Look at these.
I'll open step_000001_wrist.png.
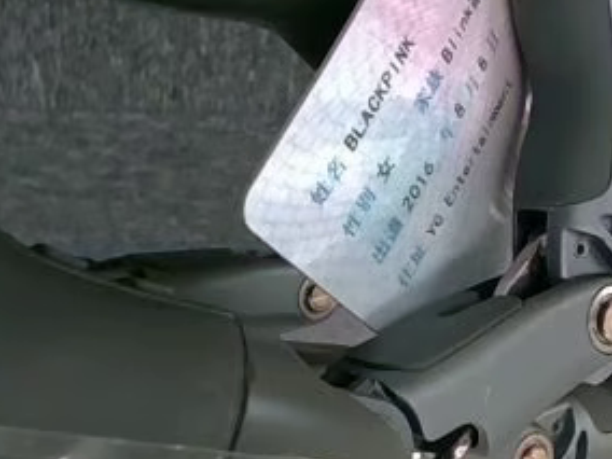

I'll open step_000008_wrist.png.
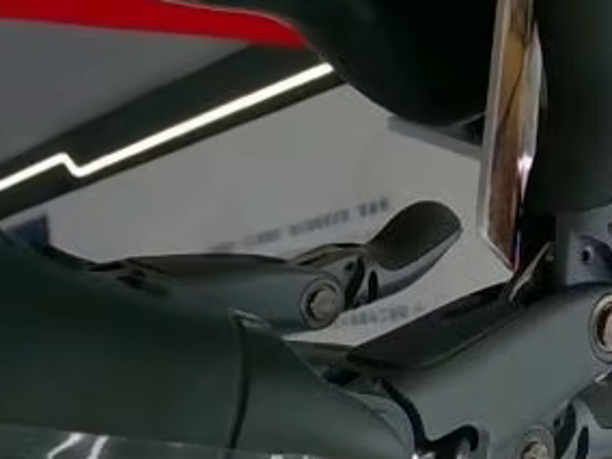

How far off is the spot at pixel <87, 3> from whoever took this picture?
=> About 88.7 centimeters.
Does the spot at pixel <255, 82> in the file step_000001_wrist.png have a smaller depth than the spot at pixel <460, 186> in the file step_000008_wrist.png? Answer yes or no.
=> Yes.
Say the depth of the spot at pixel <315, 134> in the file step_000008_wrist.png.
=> About 386.1 centimeters.
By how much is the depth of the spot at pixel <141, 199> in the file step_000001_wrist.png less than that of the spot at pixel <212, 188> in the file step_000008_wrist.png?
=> 310.8 centimeters.
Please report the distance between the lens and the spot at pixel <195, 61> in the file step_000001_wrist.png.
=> About 109.8 centimeters.
